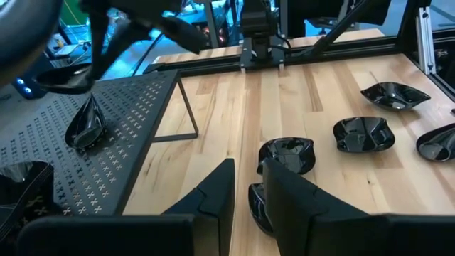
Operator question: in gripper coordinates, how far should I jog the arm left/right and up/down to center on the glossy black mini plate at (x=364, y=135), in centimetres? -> right 21.5 and down 8.3
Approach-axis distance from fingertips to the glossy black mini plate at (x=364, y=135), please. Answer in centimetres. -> 26.1
